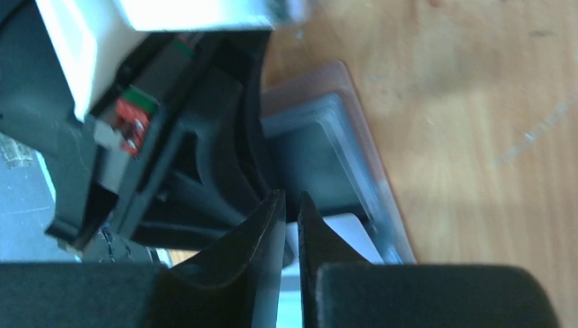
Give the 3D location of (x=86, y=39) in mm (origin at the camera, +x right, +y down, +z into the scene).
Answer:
(-43, -26, 81)

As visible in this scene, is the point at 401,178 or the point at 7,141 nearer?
the point at 401,178

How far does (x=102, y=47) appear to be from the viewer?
0.083m

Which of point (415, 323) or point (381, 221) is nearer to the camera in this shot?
point (415, 323)

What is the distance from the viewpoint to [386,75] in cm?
16.0

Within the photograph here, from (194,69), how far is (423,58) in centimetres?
9.3

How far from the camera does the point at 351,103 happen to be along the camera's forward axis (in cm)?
17.1

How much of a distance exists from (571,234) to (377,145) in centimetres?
8.2

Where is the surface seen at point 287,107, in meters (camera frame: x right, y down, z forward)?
(-0.001, -0.028, 0.189)

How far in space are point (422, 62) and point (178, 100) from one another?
3.95 inches

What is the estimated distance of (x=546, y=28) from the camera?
125mm

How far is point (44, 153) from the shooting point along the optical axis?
0.420ft

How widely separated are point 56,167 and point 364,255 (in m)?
0.130

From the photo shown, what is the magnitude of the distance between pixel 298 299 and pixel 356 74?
12.8cm

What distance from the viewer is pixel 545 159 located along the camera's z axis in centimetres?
13.7

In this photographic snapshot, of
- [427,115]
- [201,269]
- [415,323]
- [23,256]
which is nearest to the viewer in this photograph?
[415,323]

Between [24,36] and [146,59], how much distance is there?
0.043 metres

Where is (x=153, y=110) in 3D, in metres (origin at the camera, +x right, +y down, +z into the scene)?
(-0.033, -0.013, 0.095)

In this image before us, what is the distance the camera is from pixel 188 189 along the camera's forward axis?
0.142 meters

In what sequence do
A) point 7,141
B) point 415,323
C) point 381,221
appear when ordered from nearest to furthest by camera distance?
point 415,323, point 381,221, point 7,141

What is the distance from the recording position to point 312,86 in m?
0.179

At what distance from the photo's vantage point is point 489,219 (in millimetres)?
155

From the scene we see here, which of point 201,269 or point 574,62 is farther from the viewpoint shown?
point 574,62
